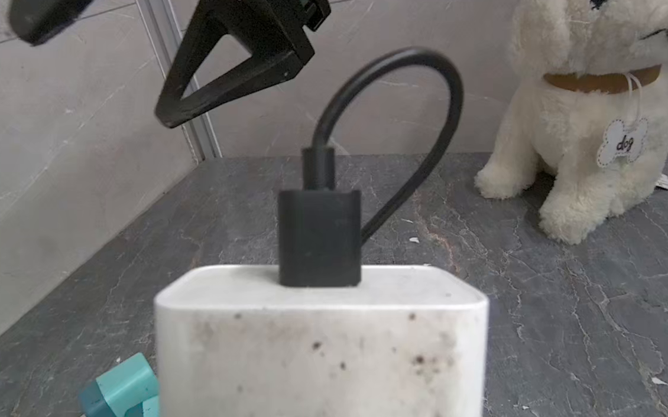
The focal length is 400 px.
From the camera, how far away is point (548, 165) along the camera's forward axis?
38.8cm

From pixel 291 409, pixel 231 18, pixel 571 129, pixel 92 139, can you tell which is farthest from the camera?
pixel 92 139

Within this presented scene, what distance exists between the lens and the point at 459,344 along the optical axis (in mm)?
60

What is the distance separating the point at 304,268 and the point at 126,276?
430mm

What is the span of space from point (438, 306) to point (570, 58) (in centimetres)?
32.6

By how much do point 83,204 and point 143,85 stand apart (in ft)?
0.64

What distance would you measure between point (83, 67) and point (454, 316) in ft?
1.95

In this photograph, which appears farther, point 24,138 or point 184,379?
point 24,138

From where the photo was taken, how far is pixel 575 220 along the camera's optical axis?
0.34 m

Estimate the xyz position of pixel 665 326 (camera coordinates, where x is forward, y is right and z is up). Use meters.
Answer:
(0.271, 0.225, -0.076)

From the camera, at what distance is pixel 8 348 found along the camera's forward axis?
1.197 feet

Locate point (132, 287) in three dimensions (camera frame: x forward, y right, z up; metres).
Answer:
(0.413, -0.217, -0.080)

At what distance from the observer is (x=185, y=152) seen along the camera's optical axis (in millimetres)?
679

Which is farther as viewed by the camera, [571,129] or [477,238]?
[477,238]

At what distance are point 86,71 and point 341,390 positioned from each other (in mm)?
591

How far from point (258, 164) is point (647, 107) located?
46.7cm

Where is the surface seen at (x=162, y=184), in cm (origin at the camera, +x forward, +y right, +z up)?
(63.0, -27.5, 3.4)

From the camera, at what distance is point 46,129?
1.536ft

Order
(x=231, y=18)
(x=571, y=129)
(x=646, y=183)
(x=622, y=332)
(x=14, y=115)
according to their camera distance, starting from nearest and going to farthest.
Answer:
1. (x=231, y=18)
2. (x=622, y=332)
3. (x=571, y=129)
4. (x=646, y=183)
5. (x=14, y=115)

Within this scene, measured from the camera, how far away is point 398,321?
2.34 inches

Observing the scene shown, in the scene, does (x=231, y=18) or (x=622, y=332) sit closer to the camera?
(x=231, y=18)

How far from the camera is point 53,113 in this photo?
47.6cm

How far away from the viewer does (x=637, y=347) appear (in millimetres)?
262
